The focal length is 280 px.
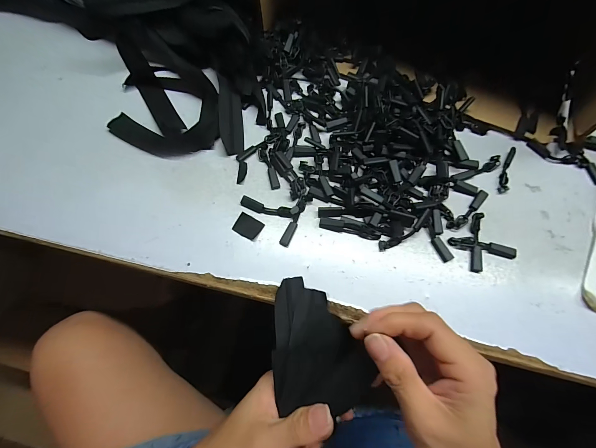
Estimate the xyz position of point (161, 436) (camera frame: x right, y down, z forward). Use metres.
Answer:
(-0.152, 0.237, 0.316)

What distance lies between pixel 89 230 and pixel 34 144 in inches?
5.62

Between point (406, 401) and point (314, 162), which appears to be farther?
point (314, 162)

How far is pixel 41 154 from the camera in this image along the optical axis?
32.1 cm

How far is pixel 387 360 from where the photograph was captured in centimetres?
17.4

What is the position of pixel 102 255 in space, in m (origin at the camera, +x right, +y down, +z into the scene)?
(-0.185, 0.030, 0.268)

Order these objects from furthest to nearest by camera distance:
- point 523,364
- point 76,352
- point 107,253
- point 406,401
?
point 76,352, point 107,253, point 523,364, point 406,401

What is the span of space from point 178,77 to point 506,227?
0.41 metres

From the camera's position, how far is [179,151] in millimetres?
312

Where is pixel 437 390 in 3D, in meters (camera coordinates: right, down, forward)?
(0.085, 0.101, 0.172)

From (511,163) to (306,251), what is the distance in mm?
236

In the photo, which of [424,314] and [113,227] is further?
[113,227]

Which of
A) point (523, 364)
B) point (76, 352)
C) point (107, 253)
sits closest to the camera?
point (523, 364)

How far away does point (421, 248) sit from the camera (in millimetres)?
266

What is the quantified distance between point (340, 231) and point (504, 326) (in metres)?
0.16

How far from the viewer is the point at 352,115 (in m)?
0.31

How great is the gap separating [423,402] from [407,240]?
0.456 feet

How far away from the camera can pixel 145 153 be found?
31.4cm

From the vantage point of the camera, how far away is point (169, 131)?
32.1 cm

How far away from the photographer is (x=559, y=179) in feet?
0.96

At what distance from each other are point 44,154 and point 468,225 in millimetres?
460

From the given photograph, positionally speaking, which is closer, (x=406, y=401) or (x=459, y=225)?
(x=406, y=401)

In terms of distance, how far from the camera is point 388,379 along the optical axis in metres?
0.17
